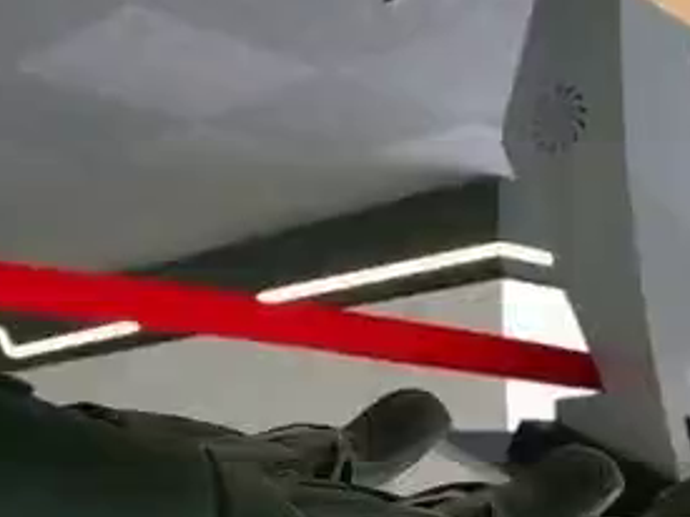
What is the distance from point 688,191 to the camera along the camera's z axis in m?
1.401

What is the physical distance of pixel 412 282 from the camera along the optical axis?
3709 mm

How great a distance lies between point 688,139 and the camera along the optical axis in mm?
1431

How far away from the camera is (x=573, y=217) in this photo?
4.402ft

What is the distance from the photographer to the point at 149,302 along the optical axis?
949 millimetres

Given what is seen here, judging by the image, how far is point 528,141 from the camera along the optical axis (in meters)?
1.418
